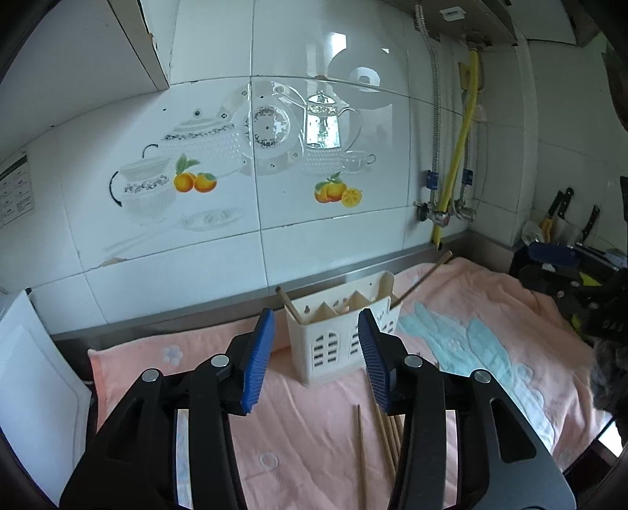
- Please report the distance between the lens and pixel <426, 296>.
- 56.4 cm
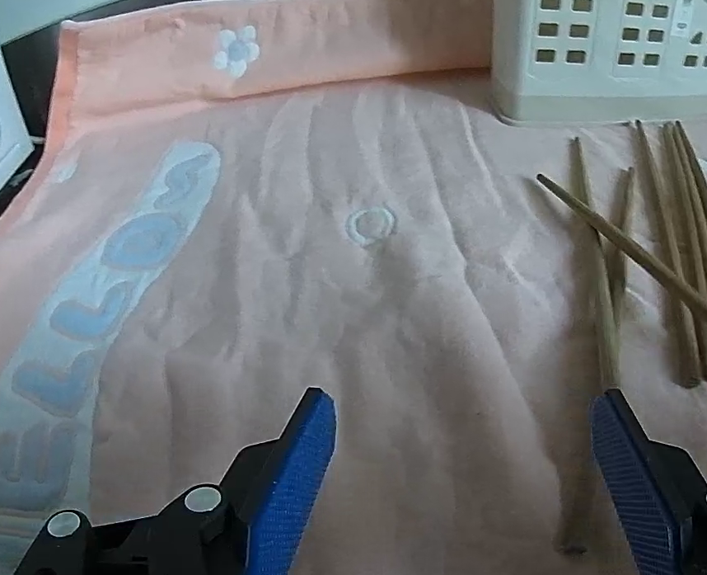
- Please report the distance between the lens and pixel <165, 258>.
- 27.5 cm
